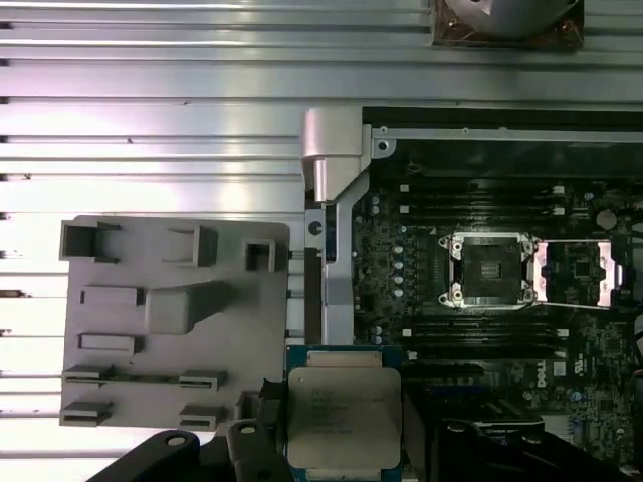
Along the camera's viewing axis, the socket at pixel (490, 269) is 0.39 m out.
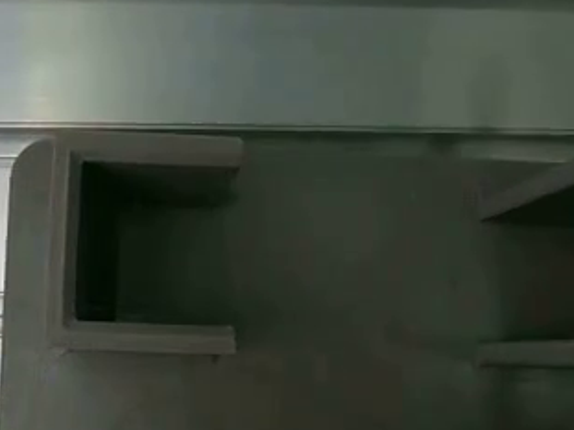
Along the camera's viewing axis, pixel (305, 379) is 0.16 m out.
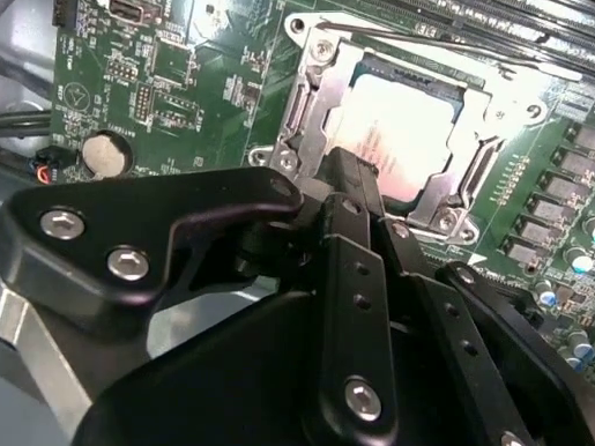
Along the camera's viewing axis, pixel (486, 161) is 0.18 m out.
